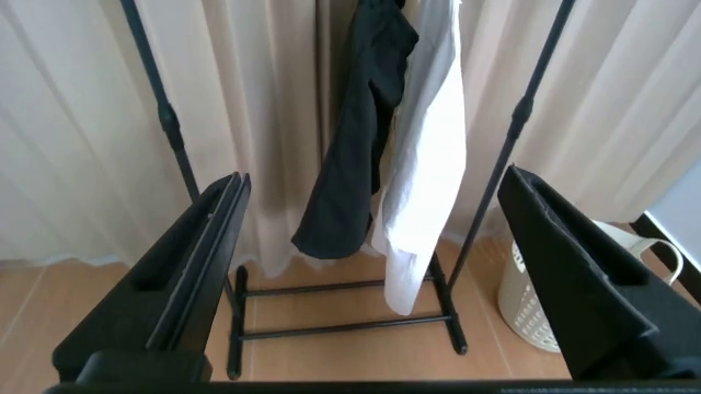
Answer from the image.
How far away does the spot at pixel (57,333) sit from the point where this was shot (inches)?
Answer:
43.5
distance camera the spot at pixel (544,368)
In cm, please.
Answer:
117.2
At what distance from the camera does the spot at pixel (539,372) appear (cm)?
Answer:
115.9
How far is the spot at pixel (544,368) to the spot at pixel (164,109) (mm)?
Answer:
1333
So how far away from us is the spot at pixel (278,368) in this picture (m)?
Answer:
1.144
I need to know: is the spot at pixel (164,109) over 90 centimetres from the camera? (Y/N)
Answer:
N
